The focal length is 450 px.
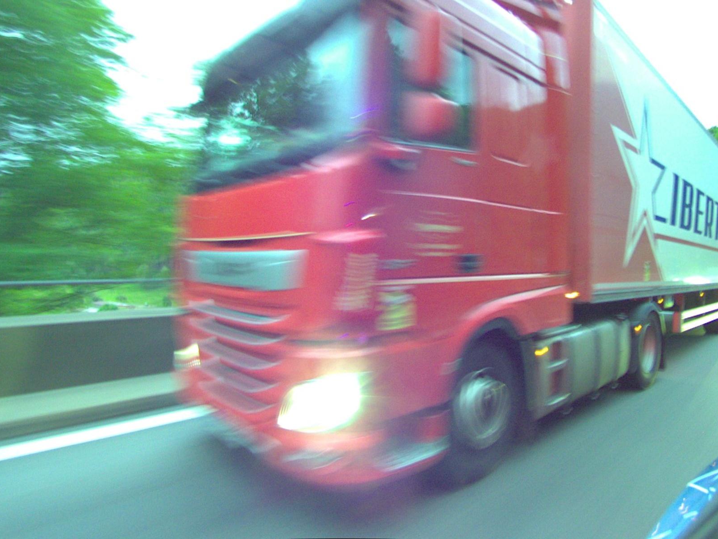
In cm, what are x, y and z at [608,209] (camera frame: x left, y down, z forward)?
(-250, -58, 455)

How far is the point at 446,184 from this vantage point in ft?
9.26

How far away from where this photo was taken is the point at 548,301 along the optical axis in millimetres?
3648

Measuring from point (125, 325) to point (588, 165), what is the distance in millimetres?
5198

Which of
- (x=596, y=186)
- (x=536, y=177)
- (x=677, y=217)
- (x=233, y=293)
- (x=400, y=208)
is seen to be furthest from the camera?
(x=677, y=217)

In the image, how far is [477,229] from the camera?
9.95 feet

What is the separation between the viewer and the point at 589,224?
14.3 ft

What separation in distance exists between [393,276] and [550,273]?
1.82 m

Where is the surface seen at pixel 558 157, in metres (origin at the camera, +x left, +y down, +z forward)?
(-1.69, -0.92, 3.85)

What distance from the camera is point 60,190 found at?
43.5ft

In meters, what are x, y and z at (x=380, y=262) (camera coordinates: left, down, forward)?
(-0.13, -0.04, 2.63)

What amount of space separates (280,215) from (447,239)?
1.29 meters

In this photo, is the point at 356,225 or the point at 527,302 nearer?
the point at 356,225

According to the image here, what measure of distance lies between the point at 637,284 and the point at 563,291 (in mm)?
1762

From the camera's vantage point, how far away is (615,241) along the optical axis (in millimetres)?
4677

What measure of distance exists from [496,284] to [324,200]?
1.35 meters

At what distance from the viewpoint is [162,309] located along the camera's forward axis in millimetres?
5513

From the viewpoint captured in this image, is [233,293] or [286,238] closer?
[286,238]

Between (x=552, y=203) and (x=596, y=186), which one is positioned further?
(x=596, y=186)

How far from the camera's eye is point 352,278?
2765 mm

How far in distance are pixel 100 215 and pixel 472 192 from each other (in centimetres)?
1673

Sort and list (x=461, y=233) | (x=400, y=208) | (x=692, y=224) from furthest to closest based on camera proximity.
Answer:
(x=692, y=224) > (x=461, y=233) > (x=400, y=208)

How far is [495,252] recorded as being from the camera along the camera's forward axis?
3.15m
